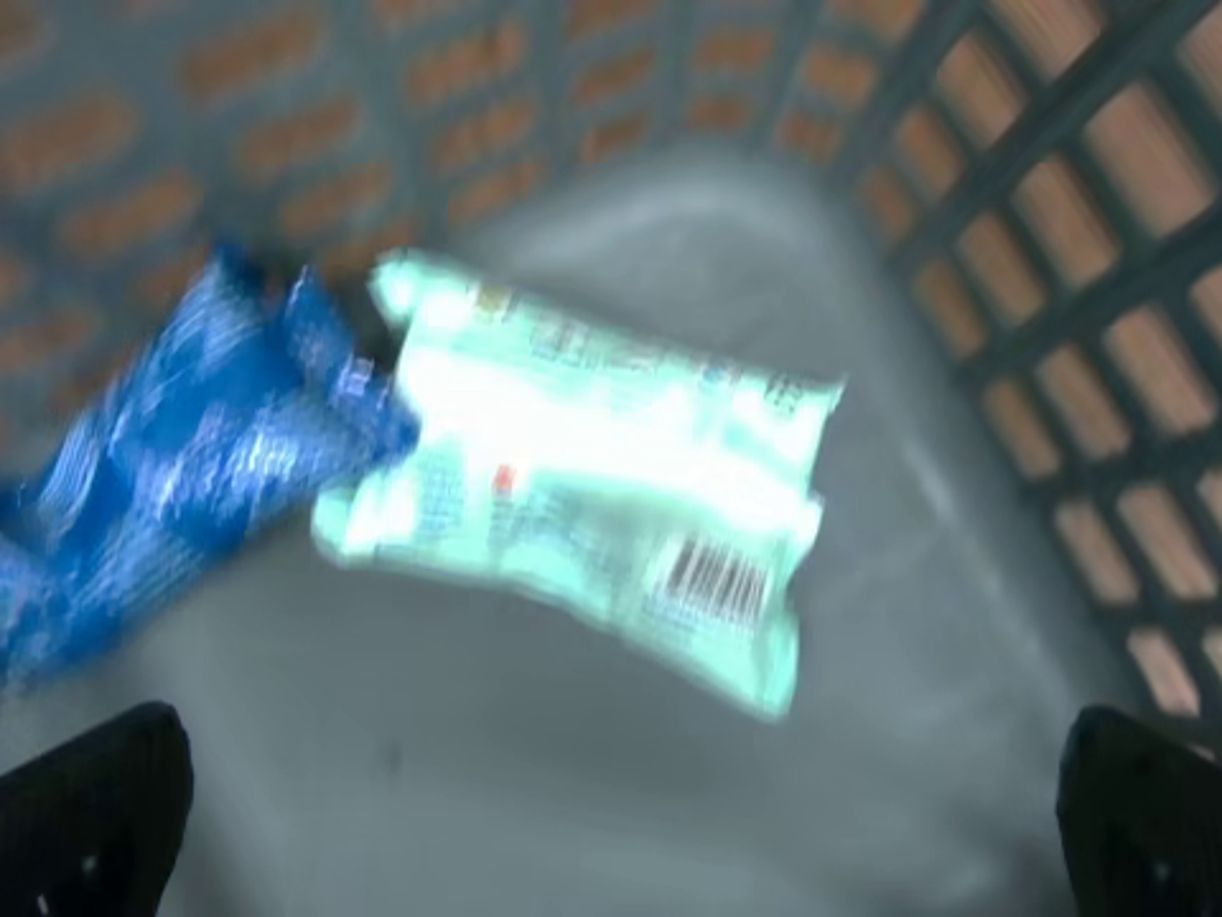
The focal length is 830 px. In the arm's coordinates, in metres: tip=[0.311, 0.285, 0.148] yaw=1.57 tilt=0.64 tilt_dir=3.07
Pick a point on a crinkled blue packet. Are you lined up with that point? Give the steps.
Crinkled blue packet: at (250, 416)
Going straight down, the gripper lands at: (586, 673)
Gap right in the picture ≈ -0.076 m
Gap up in the picture ≈ 0.058 m
Picture right, in the arm's axes = (cos(yaw), sin(yaw)) = (cos(1.57), sin(1.57)) = (0.001, 1.000)
Picture up, in the arm's axes = (-sin(yaw), cos(yaw)) = (-1.000, 0.001)
Move = gap right * picture right + gap up * picture up = -0.076 * (0.001, 1.000) + 0.058 * (-1.000, 0.001) = (-0.058, -0.076) m
New position = tip + move = (0.311, 0.285) + (-0.058, -0.076) = (0.253, 0.209) m
Distance to move = sqrt((-0.058)^2 + (-0.076)^2) = 0.096 m
Lined up (within 0.02 m)? 0.096 >= 0.02, so no
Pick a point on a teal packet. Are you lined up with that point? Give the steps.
Teal packet: at (596, 487)
Going straight down, the gripper lands at: (586, 673)
Gap right in the picture ≈ 0.002 m
Gap up in the picture ≈ 0.046 m
Picture right, in the arm's axes = (cos(yaw), sin(yaw)) = (cos(1.57), sin(1.57)) = (0.001, 1.000)
Picture up, in the arm's axes = (-sin(yaw), cos(yaw)) = (-1.000, 0.001)
Move = gap right * picture right + gap up * picture up = 0.002 * (0.001, 1.000) + 0.046 * (-1.000, 0.001) = (-0.046, 0.002) m
New position = tip + move = (0.311, 0.285) + (-0.046, 0.002) = (0.265, 0.287) m
Distance to move = sqrt((-0.046)^2 + 0.002^2) = 0.046 m
Lined up (within 0.02 m)? 0.046 >= 0.02, so no
